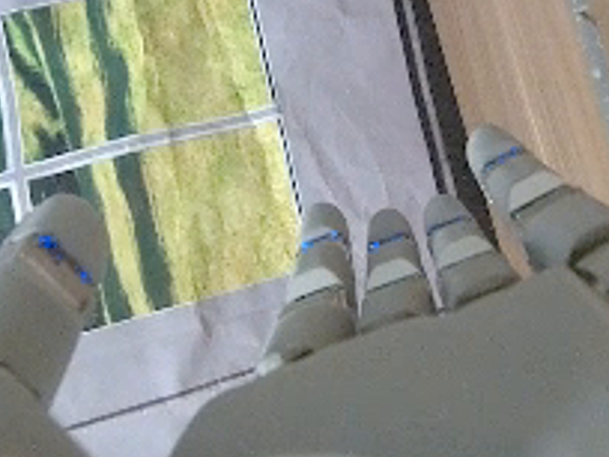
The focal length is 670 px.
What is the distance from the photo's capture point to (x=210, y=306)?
0.498 metres

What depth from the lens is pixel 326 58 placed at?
1.693 feet

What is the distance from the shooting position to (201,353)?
19.47 inches

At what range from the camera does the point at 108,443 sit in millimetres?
492

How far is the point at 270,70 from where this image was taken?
0.514 m

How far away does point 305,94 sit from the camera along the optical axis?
1.686 feet

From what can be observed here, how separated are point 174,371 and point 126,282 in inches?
2.66

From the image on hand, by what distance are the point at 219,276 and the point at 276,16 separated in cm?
18.8

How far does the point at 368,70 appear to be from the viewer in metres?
0.518

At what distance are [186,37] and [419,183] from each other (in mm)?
207

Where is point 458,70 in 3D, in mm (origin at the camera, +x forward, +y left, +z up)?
(476, -114, 108)

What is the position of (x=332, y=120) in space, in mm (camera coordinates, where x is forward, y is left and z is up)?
(515, -24, 78)

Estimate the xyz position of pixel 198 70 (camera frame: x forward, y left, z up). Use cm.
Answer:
(51.0, 7.8, 11.2)

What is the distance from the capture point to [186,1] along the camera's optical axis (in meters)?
0.513

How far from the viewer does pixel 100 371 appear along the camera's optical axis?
492 mm
